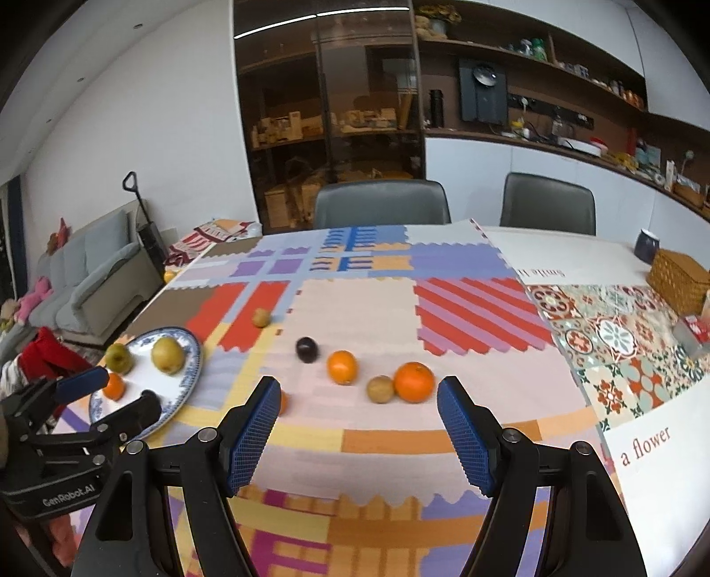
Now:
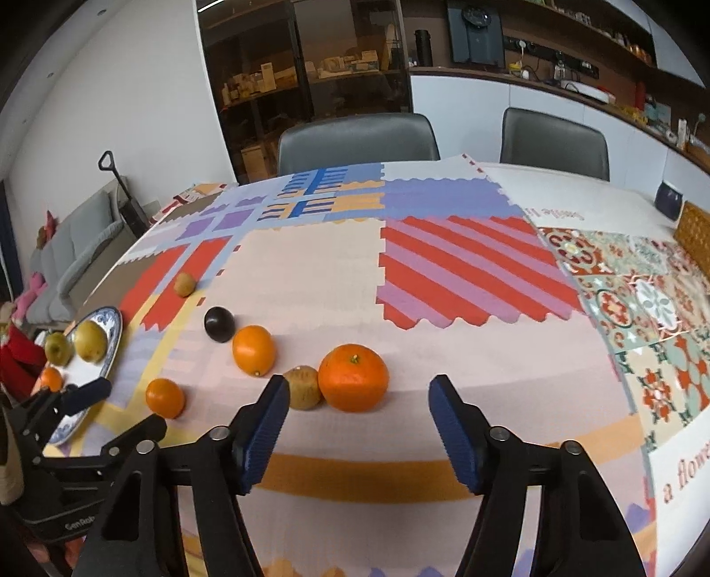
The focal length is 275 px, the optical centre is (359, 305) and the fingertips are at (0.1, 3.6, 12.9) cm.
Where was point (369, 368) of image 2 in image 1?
[427, 374]
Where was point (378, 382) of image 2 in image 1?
[431, 383]
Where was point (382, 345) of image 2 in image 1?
[427, 364]
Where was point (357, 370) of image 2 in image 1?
[420, 376]
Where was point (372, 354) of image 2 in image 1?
[426, 368]
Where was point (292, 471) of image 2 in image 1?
[378, 439]
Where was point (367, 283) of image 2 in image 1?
[409, 326]
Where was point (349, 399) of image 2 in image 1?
[414, 394]
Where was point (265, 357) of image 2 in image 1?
[353, 371]
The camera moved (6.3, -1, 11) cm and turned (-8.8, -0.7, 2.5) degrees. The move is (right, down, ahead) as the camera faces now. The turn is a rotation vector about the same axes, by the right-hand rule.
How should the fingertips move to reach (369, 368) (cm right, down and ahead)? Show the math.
Match in image 1: (427, 374)
Lens distortion: small
Corrected for the turn = (427, 374) rotated by (8.8, 0.7, -2.5) degrees = (431, 328)
Parallax in x = 431 - 369 = 62 px
Pixels from centre = 431 - 359 = 72 px
Depth = (focal length * move right - pixels from centre * move ahead) / parallax = (275 * 6.3 - 72 * 11) / 62 = (1732.5 - 792) / 62 = 940.5 / 62 = 15.2 cm
Right of the camera = (x - centre x) * depth / focal length = (369 - 359) * 15.2 / 275 = 0.6 cm
Down from the camera = (y - centre y) * depth / focal length = (368 - 305) * 15.2 / 275 = 3.5 cm
Offset = (right, down, depth) - fingertips = (0.6, 3.5, 15.2) - (0.1, 3.6, 12.9) = (0.5, -0.1, 2.3) cm
If I closed now, would that point be between the fingertips? no
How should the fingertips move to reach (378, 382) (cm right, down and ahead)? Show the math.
Match in image 1: (431, 383)
Lens distortion: too large to triangulate
Depth ~ 14.3 cm
Right of the camera = (x - centre x) * depth / focal length = (378 - 359) * 14.3 / 275 = 1.0 cm
Down from the camera = (y - centre y) * depth / focal length = (382 - 305) * 14.3 / 275 = 4.0 cm
Offset = (right, down, depth) - fingertips = (1.0, 4.0, 14.3) - (0.1, 3.6, 12.9) = (0.9, 0.4, 1.4) cm
If I closed now, would that point be between the fingertips? maybe
